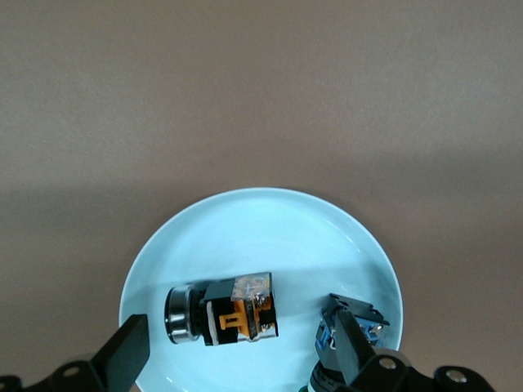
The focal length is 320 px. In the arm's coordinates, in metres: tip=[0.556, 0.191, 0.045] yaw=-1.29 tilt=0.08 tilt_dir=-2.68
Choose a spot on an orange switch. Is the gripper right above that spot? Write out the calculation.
Orange switch: pixel (233, 310)
Spot straight below the gripper: (246, 298)
Error right in the image ≈ -0.009 m
Error up in the image ≈ -0.008 m
Image right, in the arm's axes = (cos(yaw), sin(yaw)) = (cos(-1.29), sin(-1.29)) = (0.277, -0.961)
Image up, in the arm's axes = (-sin(yaw), cos(yaw)) = (0.961, 0.277)
Move = error right · image right + error up · image up = -0.009 · (0.277, -0.961) + (-0.008) · (0.961, 0.277) = (-0.010, 0.006) m
New position = tip + move = (0.556, 0.191) + (-0.010, 0.006) = (0.546, 0.197) m
Length of the move = √((-0.010)² + 0.006²) = 0.012 m
Lined up (within 0.02 m)? 0.012 < 0.02, so yes
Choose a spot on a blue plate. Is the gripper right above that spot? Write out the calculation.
Blue plate: pixel (246, 221)
Spot straight below the gripper: (246, 298)
Error right in the image ≈ 0.000 m
Error up in the image ≈ 0.039 m
Image right, in the arm's axes = (cos(yaw), sin(yaw)) = (cos(-1.29), sin(-1.29)) = (0.277, -0.961)
Image up, in the arm's axes = (-sin(yaw), cos(yaw)) = (0.961, 0.277)
Move = error right · image right + error up · image up = 0.000 · (0.277, -0.961) + 0.039 · (0.961, 0.277) = (0.037, 0.011) m
New position = tip + move = (0.556, 0.191) + (0.037, 0.011) = (0.593, 0.202) m
Length of the move = √(0.037² + 0.011²) = 0.039 m
Lined up (within 0.02 m)? 0.039 ≥ 0.02, so no
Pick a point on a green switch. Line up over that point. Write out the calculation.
Green switch: pixel (327, 354)
Spot straight below the gripper: (246, 298)
Error right in the image ≈ 0.049 m
Error up in the image ≈ -0.042 m
Image right, in the arm's axes = (cos(yaw), sin(yaw)) = (cos(-1.29), sin(-1.29)) = (0.277, -0.961)
Image up, in the arm's axes = (-sin(yaw), cos(yaw)) = (0.961, 0.277)
Move = error right · image right + error up · image up = 0.049 · (0.277, -0.961) + (-0.042) · (0.961, 0.277) = (-0.027, -0.059) m
New position = tip + move = (0.556, 0.191) + (-0.027, -0.059) = (0.529, 0.132) m
Length of the move = √((-0.027)² + (-0.059)²) = 0.065 m
Already lined up (within 0.02 m)? 0.065 ≥ 0.02, so no
